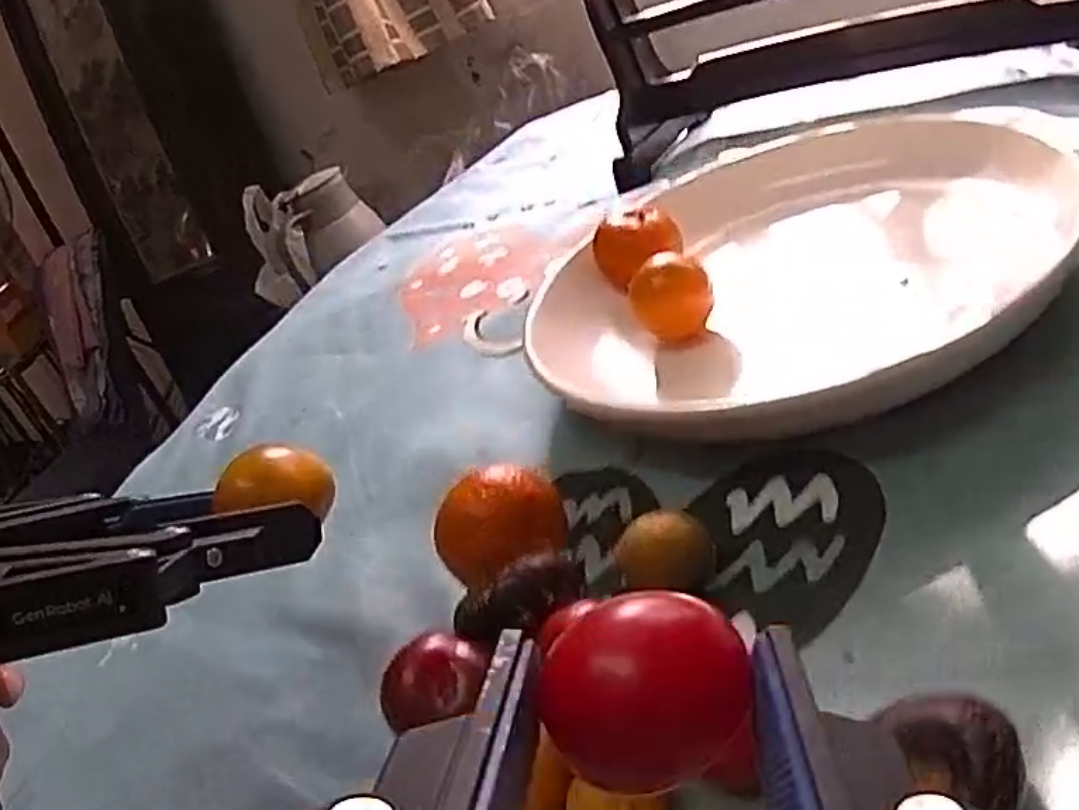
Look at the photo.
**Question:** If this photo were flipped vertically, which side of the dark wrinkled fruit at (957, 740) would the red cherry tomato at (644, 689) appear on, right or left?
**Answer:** left

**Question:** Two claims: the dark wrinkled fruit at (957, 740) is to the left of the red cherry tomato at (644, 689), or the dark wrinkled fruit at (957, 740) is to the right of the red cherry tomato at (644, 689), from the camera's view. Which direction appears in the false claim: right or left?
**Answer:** left

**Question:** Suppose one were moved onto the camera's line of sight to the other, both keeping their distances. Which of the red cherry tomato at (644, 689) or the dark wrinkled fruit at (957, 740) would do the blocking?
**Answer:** the red cherry tomato

